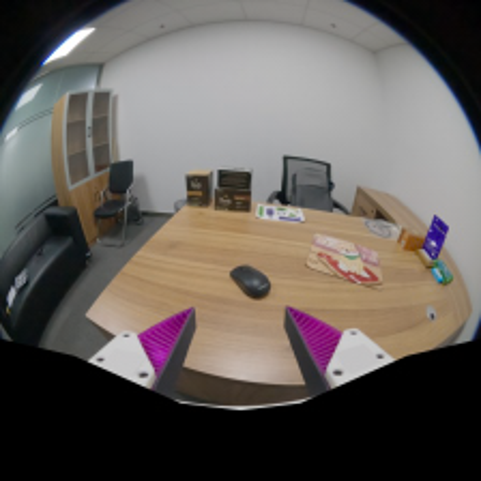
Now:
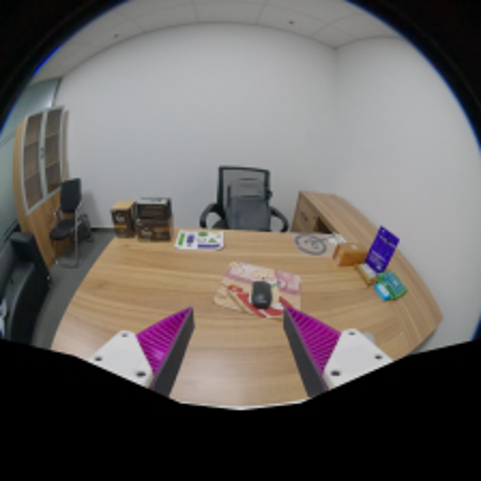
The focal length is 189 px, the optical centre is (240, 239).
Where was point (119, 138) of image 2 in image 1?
[176, 124]
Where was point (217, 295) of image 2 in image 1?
[309, 260]
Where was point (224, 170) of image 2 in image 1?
[288, 160]
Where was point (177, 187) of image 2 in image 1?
hidden
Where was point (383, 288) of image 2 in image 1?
[437, 272]
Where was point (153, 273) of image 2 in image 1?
[237, 237]
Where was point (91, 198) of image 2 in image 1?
[143, 181]
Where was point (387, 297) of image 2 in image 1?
[440, 280]
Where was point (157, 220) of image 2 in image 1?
[239, 187]
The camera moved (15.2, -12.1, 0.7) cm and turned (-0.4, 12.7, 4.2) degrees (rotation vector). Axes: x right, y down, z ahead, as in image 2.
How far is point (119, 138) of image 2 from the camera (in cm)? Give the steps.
Same point in image 1: (176, 124)
Lens distortion: too large to triangulate
Estimated depth: about 143.3 cm
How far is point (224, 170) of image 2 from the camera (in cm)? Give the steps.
Same point in image 1: (288, 160)
Lens distortion: too large to triangulate
Estimated depth: about 143.6 cm
